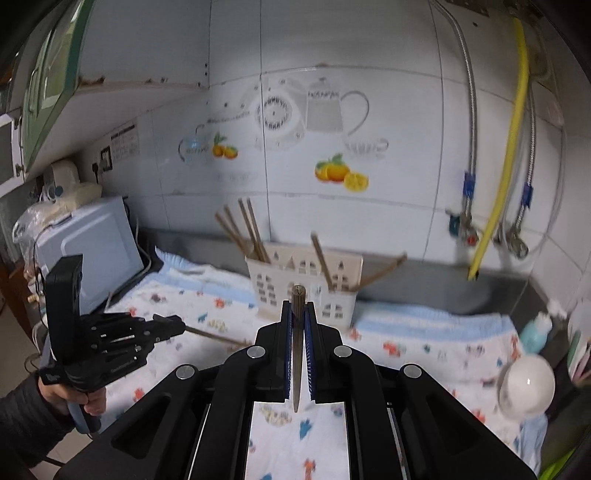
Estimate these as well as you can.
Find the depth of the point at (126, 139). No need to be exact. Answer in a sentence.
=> Along the camera's viewing axis, the point at (126, 139) is 19 inches out.
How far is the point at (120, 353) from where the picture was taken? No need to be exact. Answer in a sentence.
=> The range from the camera to the point at (120, 353) is 6 inches.
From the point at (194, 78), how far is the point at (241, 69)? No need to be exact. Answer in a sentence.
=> Taking depth into account, the point at (194, 78) and the point at (241, 69) are 4 inches apart.
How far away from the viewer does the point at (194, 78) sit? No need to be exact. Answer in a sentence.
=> By my estimate, the point at (194, 78) is 13 inches from the camera.
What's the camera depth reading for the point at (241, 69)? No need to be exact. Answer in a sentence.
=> The z-distance from the camera to the point at (241, 69) is 13 inches.
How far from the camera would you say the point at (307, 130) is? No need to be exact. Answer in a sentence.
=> The point at (307, 130) sits 15 inches from the camera.
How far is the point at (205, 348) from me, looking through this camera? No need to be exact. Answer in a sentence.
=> The camera sees the point at (205, 348) at a depth of 15 inches.
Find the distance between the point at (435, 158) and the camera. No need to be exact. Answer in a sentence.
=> The camera sees the point at (435, 158) at a depth of 13 inches.
